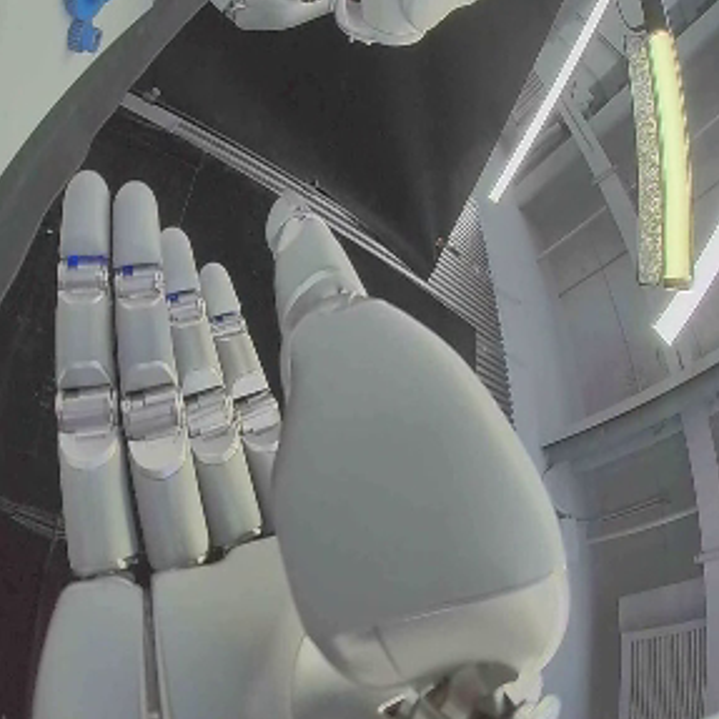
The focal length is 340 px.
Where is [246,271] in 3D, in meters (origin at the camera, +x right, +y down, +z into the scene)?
(-0.283, -0.176, 0.808)

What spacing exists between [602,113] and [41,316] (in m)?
3.836

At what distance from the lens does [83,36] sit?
0.139 m

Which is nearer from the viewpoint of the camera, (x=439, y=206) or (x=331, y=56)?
(x=331, y=56)

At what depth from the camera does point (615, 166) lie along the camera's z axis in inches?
78.39

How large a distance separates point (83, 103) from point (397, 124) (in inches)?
43.56

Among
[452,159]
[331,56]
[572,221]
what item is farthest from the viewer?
[572,221]

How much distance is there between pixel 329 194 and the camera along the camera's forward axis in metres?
1.198

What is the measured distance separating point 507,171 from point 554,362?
1301 mm

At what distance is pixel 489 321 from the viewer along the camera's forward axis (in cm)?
179.7

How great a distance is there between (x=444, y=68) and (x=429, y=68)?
64mm

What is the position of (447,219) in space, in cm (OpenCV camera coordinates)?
(39.3, -48.9, 141.8)

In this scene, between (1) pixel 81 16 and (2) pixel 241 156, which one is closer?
(1) pixel 81 16

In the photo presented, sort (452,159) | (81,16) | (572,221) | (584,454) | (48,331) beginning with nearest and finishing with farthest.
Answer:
(81,16) < (48,331) < (452,159) < (584,454) < (572,221)

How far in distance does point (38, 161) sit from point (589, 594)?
2733 millimetres

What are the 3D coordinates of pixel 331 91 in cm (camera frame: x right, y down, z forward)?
(-8.0, -71.9, 99.1)

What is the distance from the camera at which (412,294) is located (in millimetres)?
1120

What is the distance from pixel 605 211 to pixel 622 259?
1.176ft

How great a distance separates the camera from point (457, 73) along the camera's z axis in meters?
1.061

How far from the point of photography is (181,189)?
0.735m

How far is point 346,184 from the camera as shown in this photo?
119.6 centimetres

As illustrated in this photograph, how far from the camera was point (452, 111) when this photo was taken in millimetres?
1145

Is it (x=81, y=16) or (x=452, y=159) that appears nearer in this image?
(x=81, y=16)
